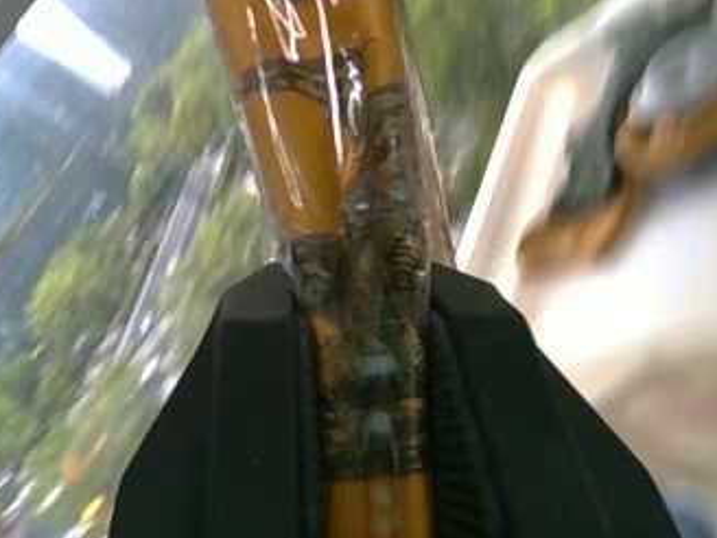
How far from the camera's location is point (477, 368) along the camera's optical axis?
2.98 inches

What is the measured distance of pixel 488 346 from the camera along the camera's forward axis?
0.259 feet

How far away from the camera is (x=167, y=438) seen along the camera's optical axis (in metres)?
0.072

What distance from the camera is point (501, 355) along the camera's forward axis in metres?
0.078

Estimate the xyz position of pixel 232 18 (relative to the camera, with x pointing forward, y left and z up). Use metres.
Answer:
(0.095, 0.014, 0.028)

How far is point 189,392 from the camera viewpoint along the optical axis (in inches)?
3.04

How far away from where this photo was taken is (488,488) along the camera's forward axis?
66mm

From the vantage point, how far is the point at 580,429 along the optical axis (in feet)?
0.239

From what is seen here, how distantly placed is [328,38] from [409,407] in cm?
4.0

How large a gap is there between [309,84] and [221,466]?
42 mm

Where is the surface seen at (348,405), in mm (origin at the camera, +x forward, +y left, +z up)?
(77, 1, -12)

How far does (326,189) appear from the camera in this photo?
0.279ft

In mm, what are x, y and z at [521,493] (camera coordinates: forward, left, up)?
(65, -12, -16)

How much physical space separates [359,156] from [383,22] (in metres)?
0.016

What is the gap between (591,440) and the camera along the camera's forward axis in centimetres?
7.2

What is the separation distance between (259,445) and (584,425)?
2.7cm
